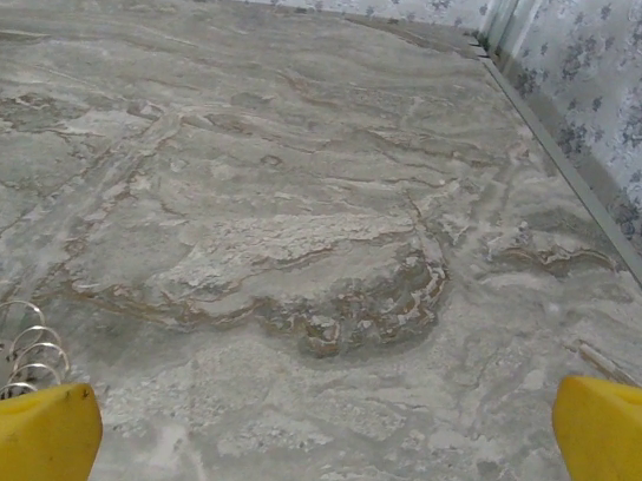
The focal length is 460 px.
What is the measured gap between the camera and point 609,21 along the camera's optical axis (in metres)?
0.43

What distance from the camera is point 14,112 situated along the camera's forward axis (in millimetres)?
314

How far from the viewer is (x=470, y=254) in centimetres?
29.0

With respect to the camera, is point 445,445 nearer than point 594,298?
Yes

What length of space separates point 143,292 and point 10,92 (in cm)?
21.1

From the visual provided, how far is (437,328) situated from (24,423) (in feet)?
0.68

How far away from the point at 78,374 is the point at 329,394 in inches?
4.38

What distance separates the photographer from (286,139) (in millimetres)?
341

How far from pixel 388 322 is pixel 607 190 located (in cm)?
31.0

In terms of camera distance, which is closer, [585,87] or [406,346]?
[406,346]

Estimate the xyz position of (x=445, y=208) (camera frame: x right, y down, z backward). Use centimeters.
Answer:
(8.6, -2.2, -31.6)

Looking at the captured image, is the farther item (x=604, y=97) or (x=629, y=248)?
(x=604, y=97)

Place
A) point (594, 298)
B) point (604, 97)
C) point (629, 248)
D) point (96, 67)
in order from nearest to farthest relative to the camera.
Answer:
point (594, 298)
point (629, 248)
point (96, 67)
point (604, 97)

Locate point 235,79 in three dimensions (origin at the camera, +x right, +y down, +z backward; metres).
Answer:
(-0.072, -0.136, -0.386)

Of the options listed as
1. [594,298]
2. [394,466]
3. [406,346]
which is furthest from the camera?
[594,298]

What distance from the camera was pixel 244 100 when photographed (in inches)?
14.48

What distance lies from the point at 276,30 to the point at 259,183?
240 mm

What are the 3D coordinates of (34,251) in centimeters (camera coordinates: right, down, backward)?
(-15.0, 0.6, -24.0)

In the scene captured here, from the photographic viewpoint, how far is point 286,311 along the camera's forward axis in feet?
0.79

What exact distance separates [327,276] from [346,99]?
19.6cm

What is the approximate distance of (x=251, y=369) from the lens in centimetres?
21.6

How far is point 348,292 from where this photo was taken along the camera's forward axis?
0.836ft

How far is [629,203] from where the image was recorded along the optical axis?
1.325 feet
